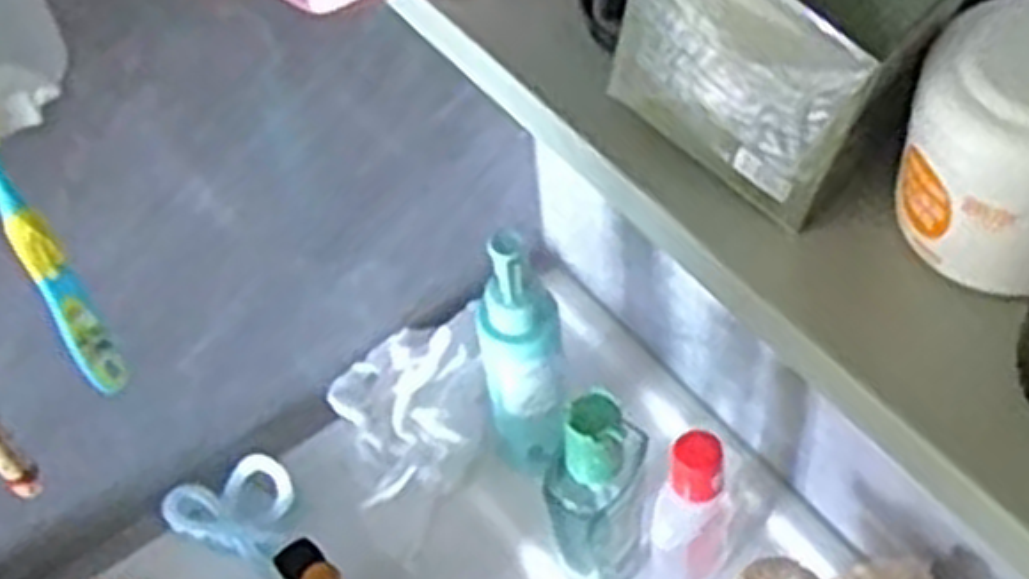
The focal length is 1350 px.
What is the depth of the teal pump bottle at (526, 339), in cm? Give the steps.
Endpoints: (504, 230), (538, 475)
Real span ~ 11.9 cm
Span in pixels = sqrt((538 - 504)**2 + (475 - 230)**2) = 247 px
Distance from the camera = focal length * real span / span in pixels = 1350 * 11.9 / 247 = 65.0 cm
